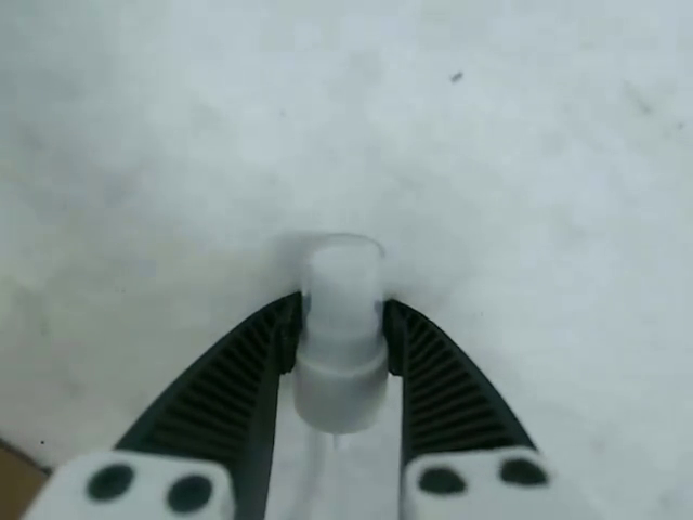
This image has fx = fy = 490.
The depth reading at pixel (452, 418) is 9 cm.
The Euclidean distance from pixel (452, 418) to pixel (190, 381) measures 5 cm.
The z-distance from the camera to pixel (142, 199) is 13 cm.
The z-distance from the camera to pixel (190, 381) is 10 cm.
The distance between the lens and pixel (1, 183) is 13 cm.
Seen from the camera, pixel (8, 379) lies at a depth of 16 cm.
